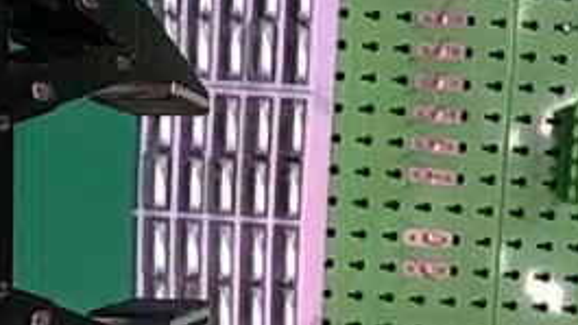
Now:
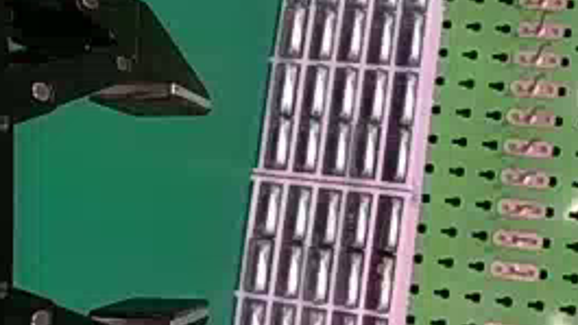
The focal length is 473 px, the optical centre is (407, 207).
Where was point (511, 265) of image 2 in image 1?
[428, 170]
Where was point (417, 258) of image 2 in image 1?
[333, 169]
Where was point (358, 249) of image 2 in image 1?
[262, 157]
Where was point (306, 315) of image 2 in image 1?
[213, 229]
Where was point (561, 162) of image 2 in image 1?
[475, 64]
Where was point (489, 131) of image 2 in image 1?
[400, 35]
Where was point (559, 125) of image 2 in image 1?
[471, 25]
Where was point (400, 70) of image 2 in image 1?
out of view
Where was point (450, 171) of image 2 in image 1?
[362, 78]
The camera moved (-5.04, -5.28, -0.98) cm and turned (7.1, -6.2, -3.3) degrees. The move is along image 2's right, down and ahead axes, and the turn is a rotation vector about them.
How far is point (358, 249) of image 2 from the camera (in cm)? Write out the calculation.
Same point in image 1: (262, 157)
Lens distortion: small
Without the rotation = (262, 157) rotated by (-7.1, 6.2, 3.3) degrees = (318, 210)
Shift in x = 318 − 358 = -40 px
Pixels from centre = 318 − 407 = -89 px
Depth = (focal length × move right − pixels from centre × move ahead) ÷ shift = (473 × (-5.04) − (-89) × (-0.98)) ÷ (-40) = (-2383.92 − 87.22) ÷ (-40) = -2471.14 ÷ (-40) = 61.8 cm
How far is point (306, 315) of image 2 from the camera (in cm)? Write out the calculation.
Same point in image 1: (213, 229)
Lens distortion: small
Without the rotation = (213, 229) rotated by (-7.1, 6.2, 3.3) degrees = (266, 277)
Shift in x = 266 − 306 = -40 px
Pixels from centre = 266 − 407 = -141 px
Depth = (focal length × move right − pixels from centre × move ahead) ÷ shift = (473 × (-5.04) − (-141) × (-0.98)) ÷ (-40) = (-2383.92 − 138.18) ÷ (-40) = -2522.1 ÷ (-40) = 63.1 cm
